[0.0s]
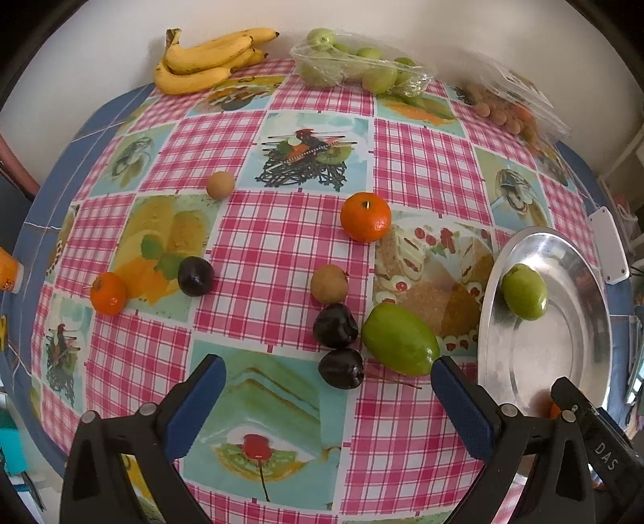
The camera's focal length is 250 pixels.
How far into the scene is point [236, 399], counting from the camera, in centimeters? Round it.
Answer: Roughly 15 centimeters.
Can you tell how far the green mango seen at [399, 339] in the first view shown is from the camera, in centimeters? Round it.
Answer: Roughly 14 centimeters.
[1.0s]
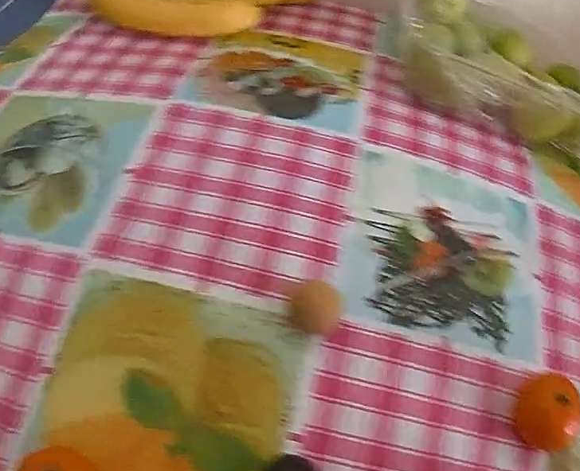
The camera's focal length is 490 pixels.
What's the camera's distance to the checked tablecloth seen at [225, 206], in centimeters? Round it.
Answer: Roughly 27 centimeters.
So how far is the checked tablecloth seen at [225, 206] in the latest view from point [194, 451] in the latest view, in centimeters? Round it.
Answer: Roughly 13 centimeters.
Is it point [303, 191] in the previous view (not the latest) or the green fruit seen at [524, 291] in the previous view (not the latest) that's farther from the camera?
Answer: Point [303, 191] in the previous view (not the latest).
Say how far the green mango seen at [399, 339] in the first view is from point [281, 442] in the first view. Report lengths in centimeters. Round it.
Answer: Roughly 10 centimeters.
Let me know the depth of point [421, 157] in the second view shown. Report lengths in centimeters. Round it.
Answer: Roughly 31 centimeters.
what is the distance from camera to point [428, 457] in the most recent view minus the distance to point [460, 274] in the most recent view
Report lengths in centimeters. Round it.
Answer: Roughly -6 centimeters.
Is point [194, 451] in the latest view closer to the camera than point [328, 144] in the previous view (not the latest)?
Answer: Yep.
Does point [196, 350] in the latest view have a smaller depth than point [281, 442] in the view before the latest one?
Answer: Nope.
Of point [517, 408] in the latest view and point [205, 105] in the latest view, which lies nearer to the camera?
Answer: Point [517, 408] in the latest view.
